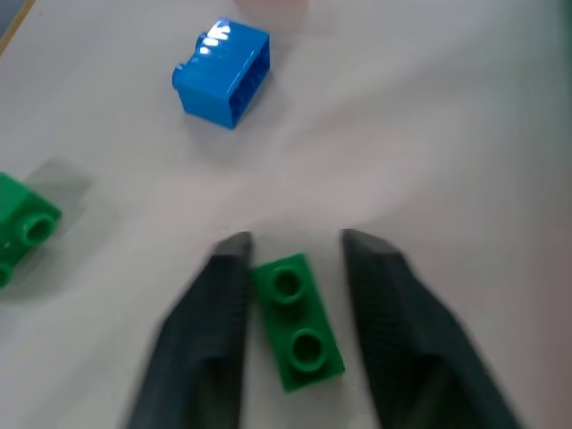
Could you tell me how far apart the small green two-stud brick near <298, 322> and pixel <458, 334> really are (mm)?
About 39 millimeters.
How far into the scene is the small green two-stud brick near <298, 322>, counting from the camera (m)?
About 0.09 meters.
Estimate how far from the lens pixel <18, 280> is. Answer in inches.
About 4 inches.
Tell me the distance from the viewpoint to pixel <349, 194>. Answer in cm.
About 11 centimeters.
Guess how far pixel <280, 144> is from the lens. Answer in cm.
About 12 centimeters.
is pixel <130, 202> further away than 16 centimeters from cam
Nope.
